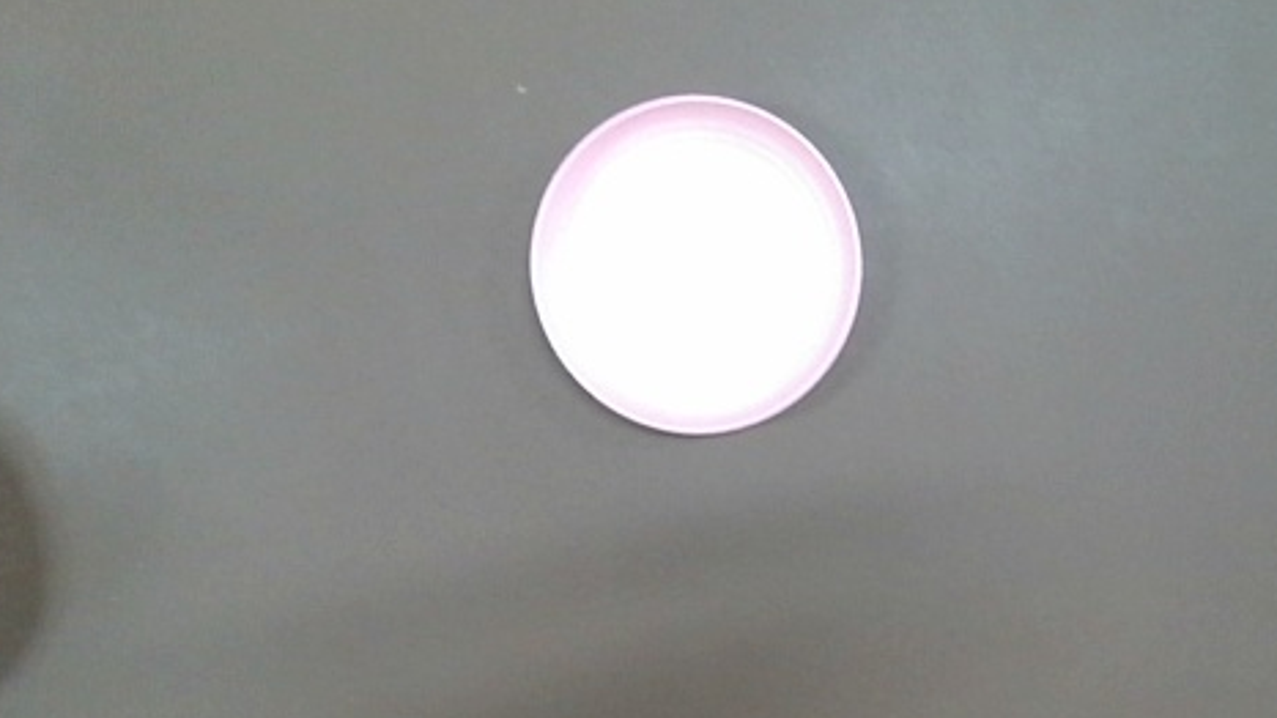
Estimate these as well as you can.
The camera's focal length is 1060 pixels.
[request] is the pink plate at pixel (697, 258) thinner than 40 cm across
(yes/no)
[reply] Yes
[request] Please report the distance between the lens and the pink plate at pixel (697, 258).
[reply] 0.64 m
